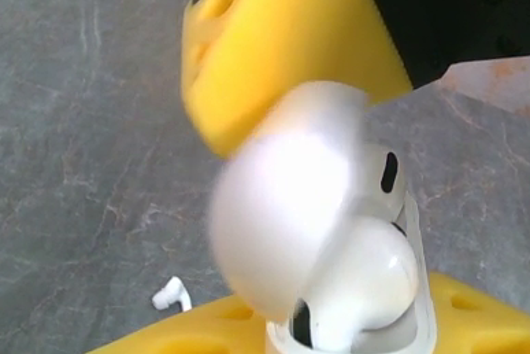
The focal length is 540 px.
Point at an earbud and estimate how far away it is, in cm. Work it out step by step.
Position in the image: (364, 284)
Edges: (328, 350), (398, 230)
Size in the image = √((398 - 328)² + (350 - 230)²) = 139 px
Real size ≈ 1.6 cm
Depth = focal length · real size / size in the image = 540 · 1.6 / 139 = 6.2 cm
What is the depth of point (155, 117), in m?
0.51
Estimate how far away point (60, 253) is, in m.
0.38
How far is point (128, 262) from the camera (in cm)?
38.2
